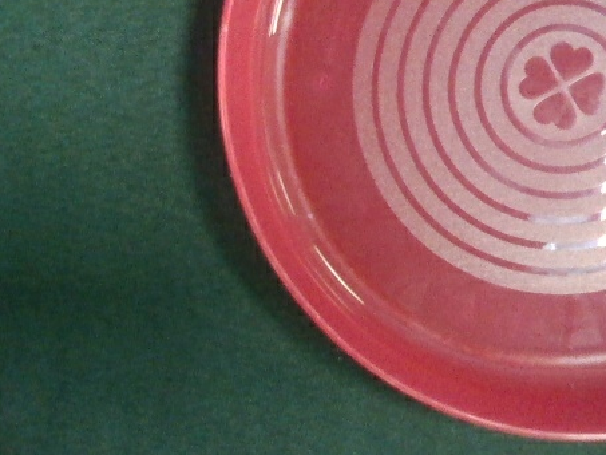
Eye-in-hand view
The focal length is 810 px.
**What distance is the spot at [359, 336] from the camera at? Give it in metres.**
0.21 metres.

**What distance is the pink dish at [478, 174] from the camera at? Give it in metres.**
0.22 metres.

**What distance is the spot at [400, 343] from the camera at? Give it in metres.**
0.22 metres.

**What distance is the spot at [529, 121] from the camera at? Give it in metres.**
0.22 metres.

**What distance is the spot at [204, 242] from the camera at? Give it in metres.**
0.23 metres.

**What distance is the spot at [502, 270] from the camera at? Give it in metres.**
0.22 metres.

